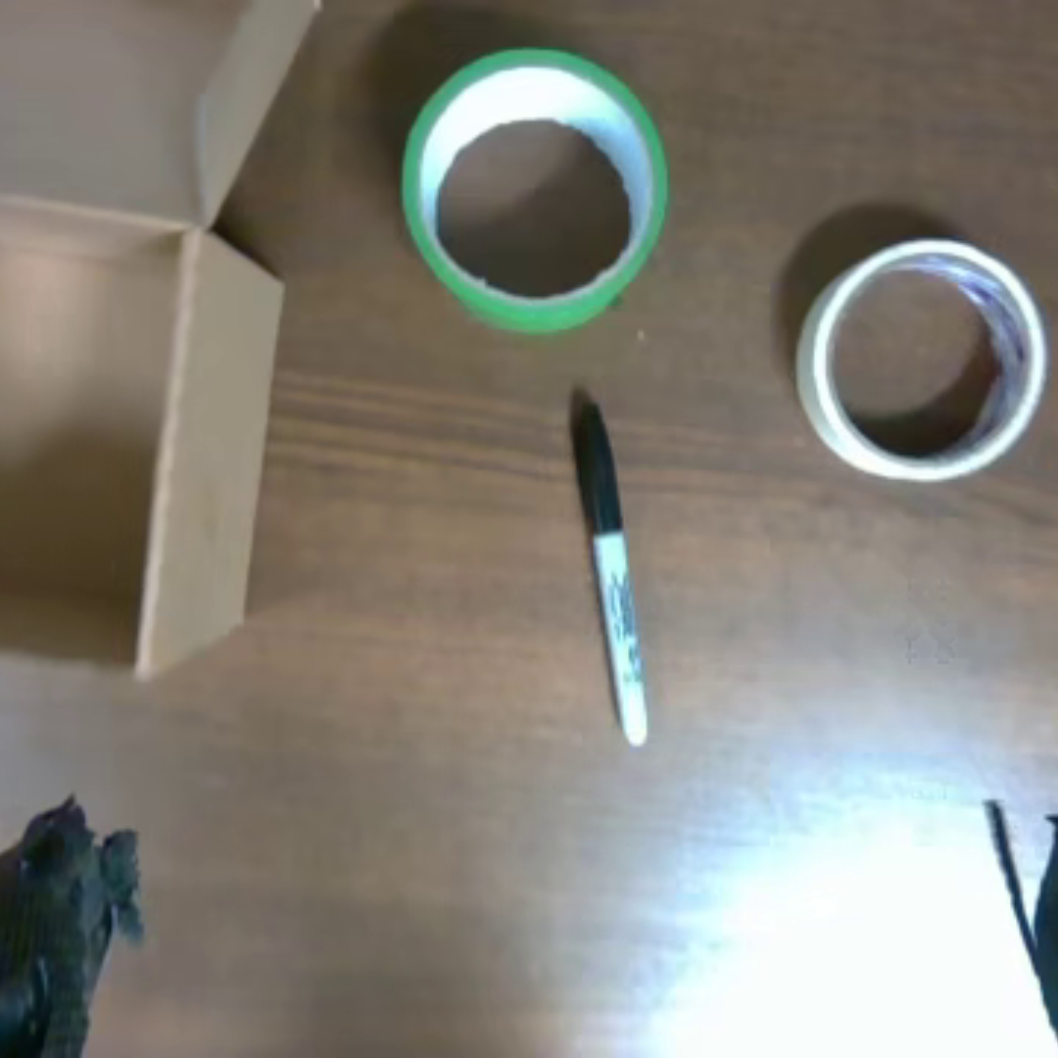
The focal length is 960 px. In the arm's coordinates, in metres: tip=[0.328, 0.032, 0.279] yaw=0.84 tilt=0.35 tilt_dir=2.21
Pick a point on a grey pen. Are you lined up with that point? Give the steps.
Grey pen: pixel (586, 415)
Spot straight below the gripper: (524, 554)
Gap right in the image ≈ 0.024 m
Gap up in the image ≈ 0.055 m
Image right, in the arm's axes = (cos(yaw), sin(yaw)) = (cos(0.84), sin(0.84)) = (0.667, 0.745)
Image up, in the arm's axes = (-sin(yaw), cos(yaw)) = (-0.745, 0.667)
Move = gap right · image right + gap up · image up = 0.024 · (0.667, 0.745) + 0.055 · (-0.745, 0.667) = (-0.025, 0.055) m
New position = tip + move = (0.328, 0.032) + (-0.025, 0.055) = (0.303, 0.087) m
Distance to move = √((-0.025)² + 0.055²) = 0.060 m
Lined up (within 0.02 m)? 0.060 ≥ 0.02, so no
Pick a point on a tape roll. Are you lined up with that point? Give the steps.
Tape roll: pixel (518, 86)
Spot straight below the gripper: (524, 554)
Gap right in the image ≈ -0.003 m
Gap up in the image ≈ 0.169 m
Image right, in the arm's axes = (cos(yaw), sin(yaw)) = (cos(0.84), sin(0.84)) = (0.667, 0.745)
Image up, in the arm's axes = (-sin(yaw), cos(yaw)) = (-0.745, 0.667)
Move = gap right · image right + gap up · image up = -0.003 · (0.667, 0.745) + 0.169 · (-0.745, 0.667) = (-0.128, 0.110) m
New position = tip + move = (0.328, 0.032) + (-0.128, 0.110) = (0.200, 0.142) m
Distance to move = √((-0.128)² + 0.110²) = 0.169 m
Lined up (within 0.02 m)? 0.169 ≥ 0.02, so no
